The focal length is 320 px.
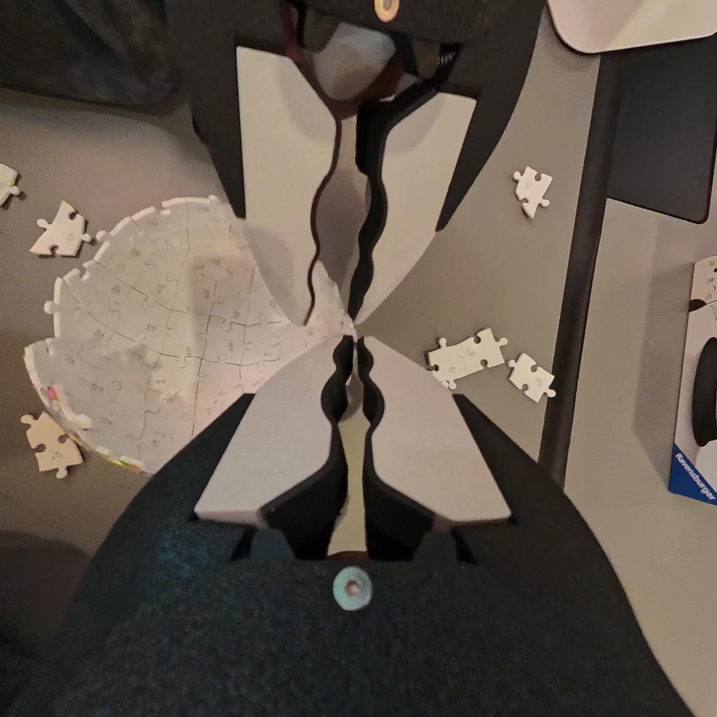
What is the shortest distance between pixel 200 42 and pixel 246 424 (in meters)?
0.091

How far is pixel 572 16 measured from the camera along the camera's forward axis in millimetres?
280

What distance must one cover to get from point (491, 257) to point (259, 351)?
0.191 meters

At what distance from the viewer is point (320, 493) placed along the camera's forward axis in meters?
0.067

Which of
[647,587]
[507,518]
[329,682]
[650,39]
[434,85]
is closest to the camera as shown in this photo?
[329,682]

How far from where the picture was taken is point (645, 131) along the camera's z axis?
0.282m

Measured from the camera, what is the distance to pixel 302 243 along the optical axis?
0.114 meters

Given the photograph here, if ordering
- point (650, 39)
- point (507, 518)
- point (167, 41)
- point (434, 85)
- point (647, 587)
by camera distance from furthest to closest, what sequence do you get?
point (650, 39), point (647, 587), point (167, 41), point (434, 85), point (507, 518)

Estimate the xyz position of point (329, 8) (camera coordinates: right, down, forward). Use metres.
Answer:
(-0.007, -0.079, 0.075)

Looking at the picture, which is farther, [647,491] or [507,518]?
[647,491]

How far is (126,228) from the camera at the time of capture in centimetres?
14.9

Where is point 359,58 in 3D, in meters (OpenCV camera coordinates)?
(0.000, -0.092, 0.101)

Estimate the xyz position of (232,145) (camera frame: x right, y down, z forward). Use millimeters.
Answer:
(-35, -59, 91)

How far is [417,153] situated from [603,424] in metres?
0.255

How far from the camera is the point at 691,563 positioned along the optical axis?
247 mm

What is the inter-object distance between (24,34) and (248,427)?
0.292 m

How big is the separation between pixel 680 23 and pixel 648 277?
233 mm

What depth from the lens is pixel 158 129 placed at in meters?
0.235

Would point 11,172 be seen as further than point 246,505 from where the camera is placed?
Yes

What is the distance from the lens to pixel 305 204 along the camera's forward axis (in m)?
0.106

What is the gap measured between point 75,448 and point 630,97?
1.673 feet

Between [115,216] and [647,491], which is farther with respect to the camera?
[647,491]

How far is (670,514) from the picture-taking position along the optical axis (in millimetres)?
249
